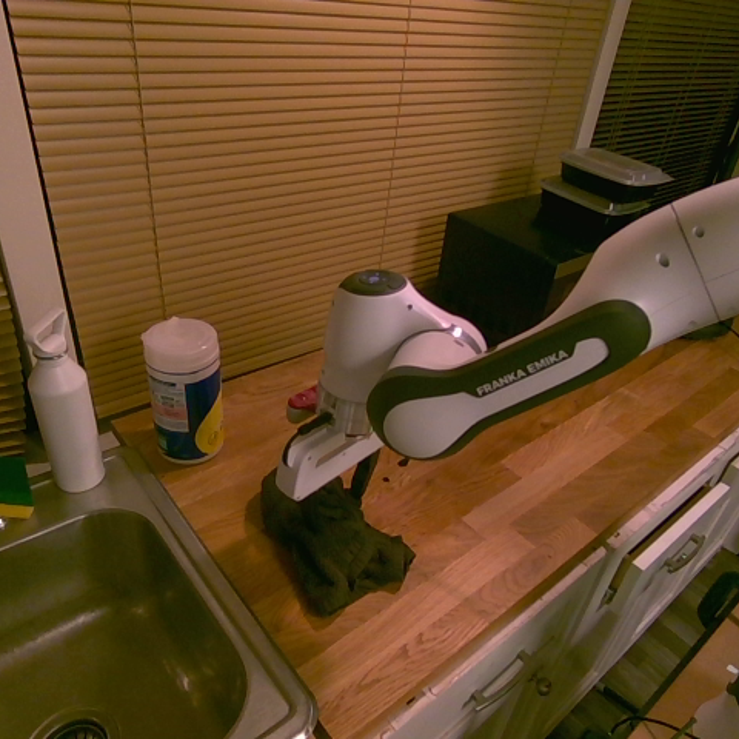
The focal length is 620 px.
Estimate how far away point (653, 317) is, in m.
0.505
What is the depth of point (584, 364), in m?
0.514
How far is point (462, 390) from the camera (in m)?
0.541
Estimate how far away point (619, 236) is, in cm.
54.1
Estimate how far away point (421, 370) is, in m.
0.568
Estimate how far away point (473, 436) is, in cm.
56.5
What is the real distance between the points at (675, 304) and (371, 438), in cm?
38.4
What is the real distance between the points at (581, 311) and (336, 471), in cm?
35.7
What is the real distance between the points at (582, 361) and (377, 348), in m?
0.208
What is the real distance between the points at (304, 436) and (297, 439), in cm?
0.8
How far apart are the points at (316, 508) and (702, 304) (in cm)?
48.1
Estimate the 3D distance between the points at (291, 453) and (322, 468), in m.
0.054
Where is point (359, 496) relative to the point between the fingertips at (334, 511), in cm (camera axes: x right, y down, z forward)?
3.4, -1.7, 1.7
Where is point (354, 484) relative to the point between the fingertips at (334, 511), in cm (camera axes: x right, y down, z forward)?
2.7, -3.5, 1.5
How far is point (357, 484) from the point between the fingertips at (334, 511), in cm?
4.9
